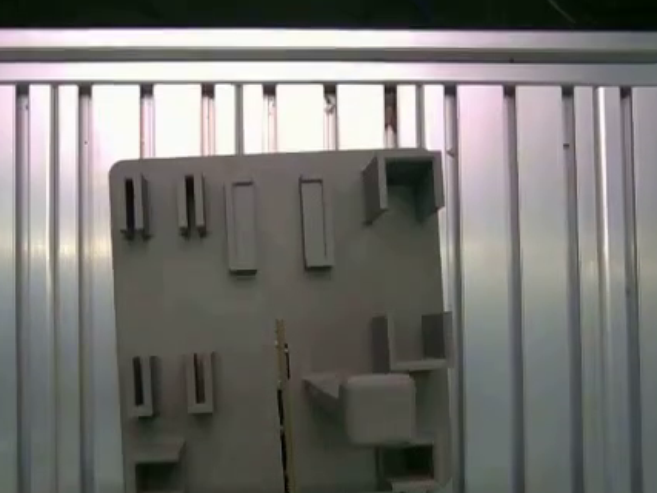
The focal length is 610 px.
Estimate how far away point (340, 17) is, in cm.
123.6
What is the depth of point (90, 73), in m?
0.392
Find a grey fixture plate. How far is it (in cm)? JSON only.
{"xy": [317, 241], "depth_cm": 37.7}
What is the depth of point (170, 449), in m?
0.374
